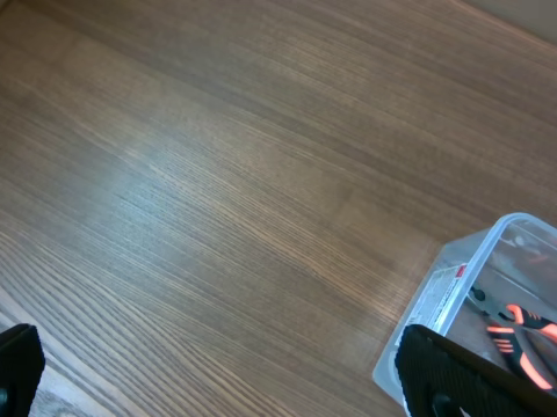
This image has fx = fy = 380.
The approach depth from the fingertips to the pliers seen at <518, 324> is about 0.21 m.
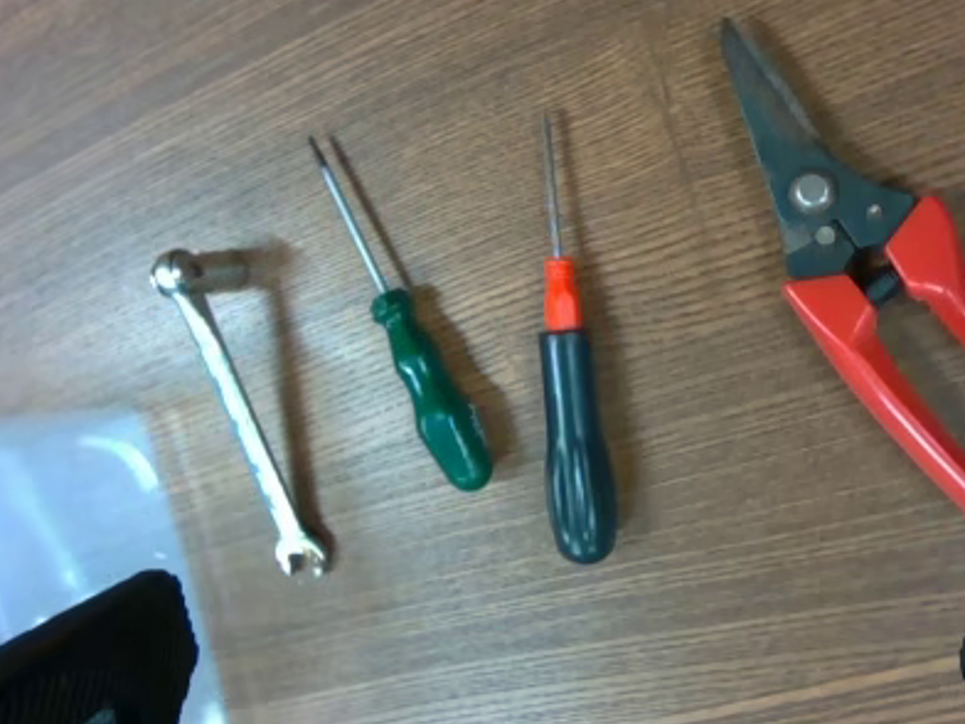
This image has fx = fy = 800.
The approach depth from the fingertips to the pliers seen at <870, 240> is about 0.15 m.
